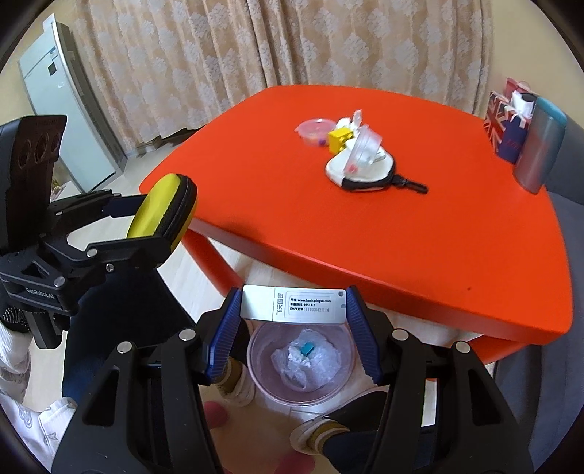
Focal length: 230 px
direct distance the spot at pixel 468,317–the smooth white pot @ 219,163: Not in frame
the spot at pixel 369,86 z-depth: 0.98 m
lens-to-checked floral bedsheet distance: Not in the image
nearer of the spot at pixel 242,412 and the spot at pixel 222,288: The spot at pixel 242,412
